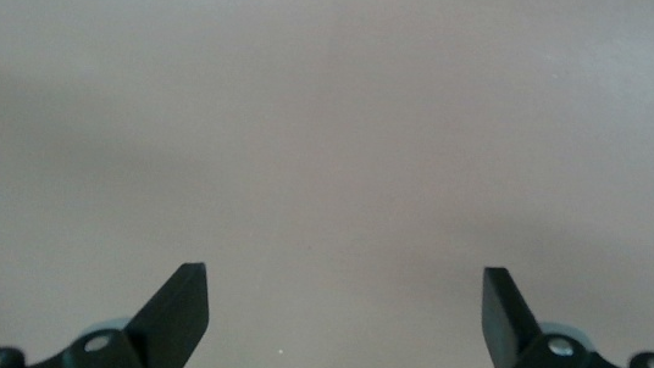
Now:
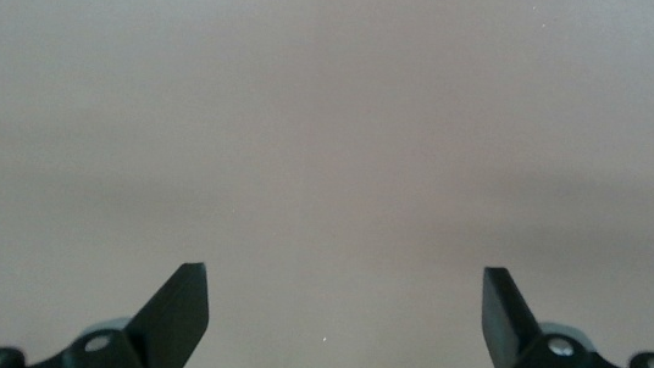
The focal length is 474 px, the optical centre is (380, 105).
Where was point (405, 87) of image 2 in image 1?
[409, 111]
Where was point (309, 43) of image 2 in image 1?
[321, 51]
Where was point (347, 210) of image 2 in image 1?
[328, 223]
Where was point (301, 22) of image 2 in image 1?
[318, 29]
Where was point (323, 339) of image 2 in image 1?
[280, 350]
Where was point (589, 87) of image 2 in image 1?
[589, 143]
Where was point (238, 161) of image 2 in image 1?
[228, 155]
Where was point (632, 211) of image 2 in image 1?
[610, 274]
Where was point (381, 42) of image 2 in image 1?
[393, 63]
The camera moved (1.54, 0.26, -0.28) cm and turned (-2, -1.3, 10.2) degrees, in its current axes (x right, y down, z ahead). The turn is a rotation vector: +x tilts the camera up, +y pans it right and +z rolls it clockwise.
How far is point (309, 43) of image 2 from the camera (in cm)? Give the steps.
Same point in image 1: (321, 51)
Lens distortion: small
Corrected for the turn = (321, 51) rotated by (2, 1.3, -10.2) degrees = (322, 45)
Parallax in x = 322 - 309 = 13 px
Pixels from centre = 322 - 380 = -58 px
Depth = (focal length * move right - pixels from centre * move ahead) / parallax = (474 * 1.54 - (-58) * (-0.28)) / 13 = (729.96 - 16.24) / 13 = 713.72 / 13 = 54.9 cm
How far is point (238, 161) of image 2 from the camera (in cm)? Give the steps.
Same point in image 1: (228, 155)
Lens distortion: small
Corrected for the turn = (228, 155) rotated by (2, 1.3, -10.2) degrees = (250, 163)
Parallax in x = 250 - 238 = 12 px
Pixels from centre = 250 - 380 = -130 px
Depth = (focal length * move right - pixels from centre * move ahead) / parallax = (474 * 1.54 - (-130) * (-0.28)) / 12 = (729.96 - 36.4) / 12 = 693.56 / 12 = 57.8 cm
